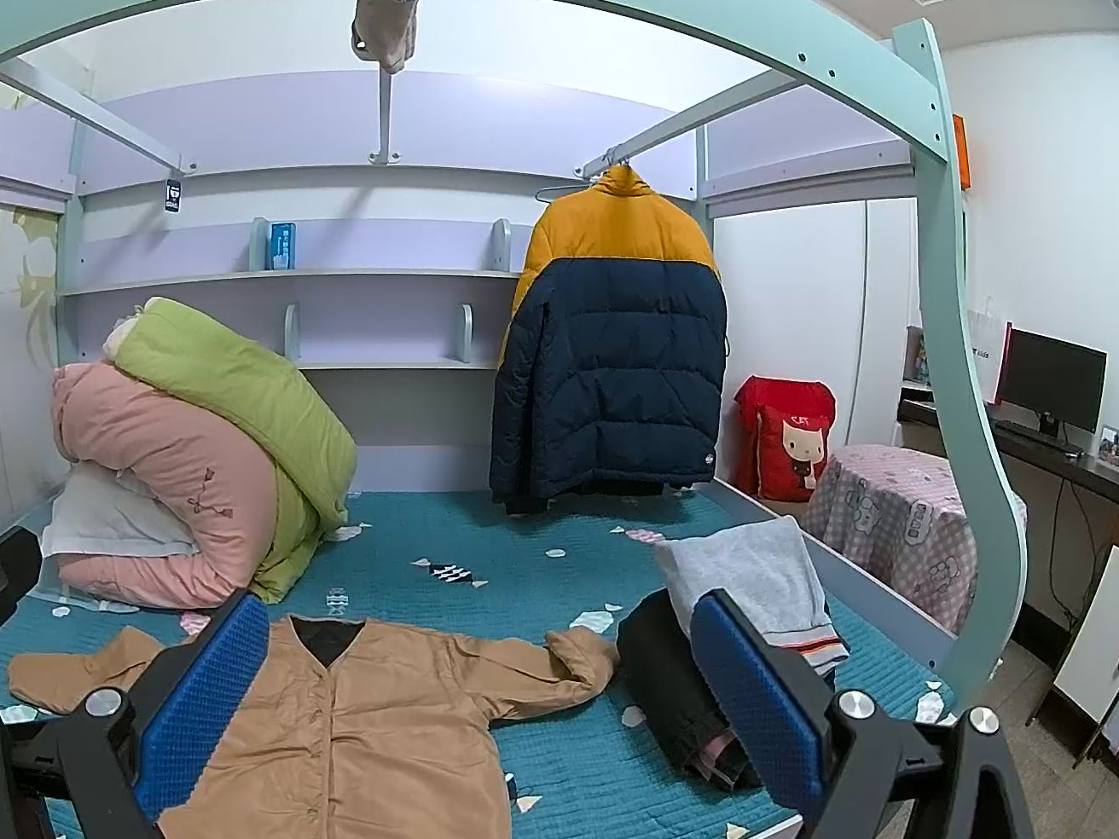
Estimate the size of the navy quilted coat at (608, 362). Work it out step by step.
Actual size: about 52.0 cm
Edge pixels: (606, 481), (611, 258)
Size in pixels = sqrt((611 - 606)^2 + (481 - 258)^2) = 223 px
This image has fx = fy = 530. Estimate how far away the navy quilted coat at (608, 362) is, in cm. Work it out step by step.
Distance = focal length * actual size / size in pixels = 530 * 52.0 / 223 = 123.6 cm
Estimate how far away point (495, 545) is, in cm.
118.3
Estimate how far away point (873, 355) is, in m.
1.634
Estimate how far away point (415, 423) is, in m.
1.427
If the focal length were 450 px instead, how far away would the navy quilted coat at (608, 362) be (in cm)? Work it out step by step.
Distance = focal length * actual size / size in pixels = 450 * 52.0 / 223 = 104.9 cm
